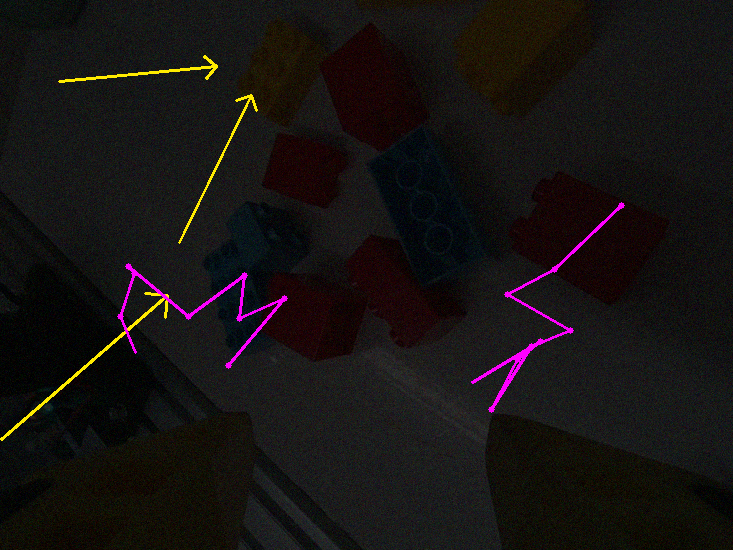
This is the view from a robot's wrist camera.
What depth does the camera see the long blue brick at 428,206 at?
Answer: 19.9 centimetres
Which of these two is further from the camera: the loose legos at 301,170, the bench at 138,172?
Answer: the bench
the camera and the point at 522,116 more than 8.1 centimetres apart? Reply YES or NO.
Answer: YES
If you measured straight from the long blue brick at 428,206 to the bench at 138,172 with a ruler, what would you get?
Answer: 25.3 centimetres
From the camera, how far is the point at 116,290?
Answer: 35.4 centimetres
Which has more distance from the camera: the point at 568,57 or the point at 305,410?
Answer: the point at 305,410
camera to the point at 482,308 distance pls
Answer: 19.9 centimetres
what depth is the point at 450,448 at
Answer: 20.4 centimetres
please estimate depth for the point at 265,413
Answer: 26.5 centimetres
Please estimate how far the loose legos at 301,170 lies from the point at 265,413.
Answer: 14.2 centimetres
